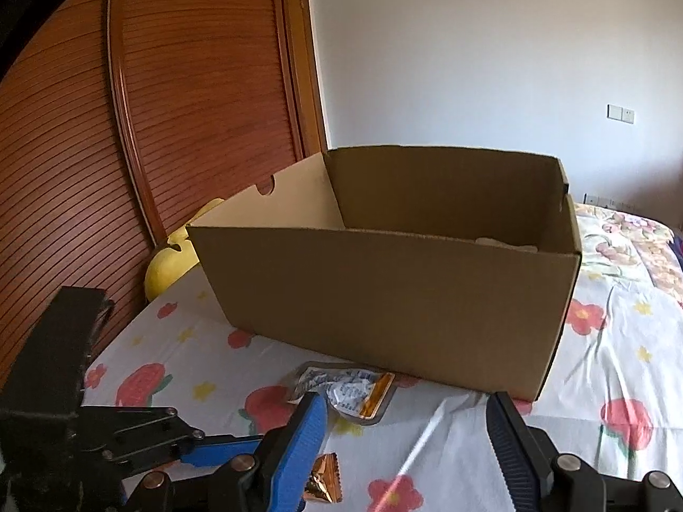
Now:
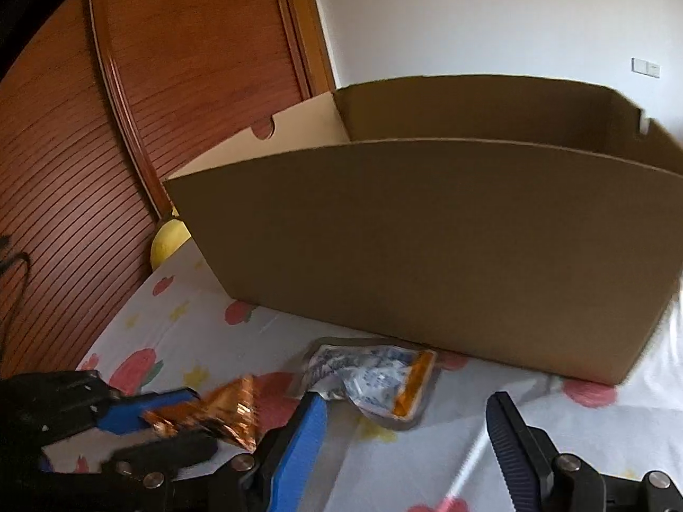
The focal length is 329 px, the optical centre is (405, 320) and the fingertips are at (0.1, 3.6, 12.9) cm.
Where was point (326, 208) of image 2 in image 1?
[320, 270]
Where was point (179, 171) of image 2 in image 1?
[196, 220]
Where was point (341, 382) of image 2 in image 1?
[324, 391]
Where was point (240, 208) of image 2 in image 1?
[254, 262]
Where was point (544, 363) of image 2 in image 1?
[474, 383]
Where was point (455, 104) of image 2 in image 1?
[424, 172]
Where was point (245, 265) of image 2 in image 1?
[251, 303]
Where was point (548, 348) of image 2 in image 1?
[475, 372]
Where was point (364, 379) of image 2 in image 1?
[340, 390]
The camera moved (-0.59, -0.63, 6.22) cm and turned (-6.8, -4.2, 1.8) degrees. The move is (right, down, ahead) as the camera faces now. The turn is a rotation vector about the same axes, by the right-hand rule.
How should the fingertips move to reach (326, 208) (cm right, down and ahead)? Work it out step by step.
Same point in image 1: (320, 270)
Lens distortion: too large to triangulate
Depth ≈ 12.4 cm
Right of the camera ≈ -3.2 cm
Down from the camera ≈ -4.5 cm
Offset = (right, down, depth) - fingertips = (-3.2, -4.5, 12.4) - (0.1, 3.6, 12.9) = (-3.3, -8.1, -0.5) cm
Between the fingers? no
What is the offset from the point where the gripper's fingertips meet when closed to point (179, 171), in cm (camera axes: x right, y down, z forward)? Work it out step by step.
Same point in image 1: (196, 220)
Lens distortion: too large to triangulate
Depth ≈ 16.4 cm
Right of the camera ≈ -15.1 cm
Down from the camera ≈ -10.0 cm
Offset = (right, down, depth) - fingertips = (-15.1, -10.0, 16.4) - (0.1, 3.6, 12.9) = (-15.2, -13.6, 3.5) cm
Between the fingers? no
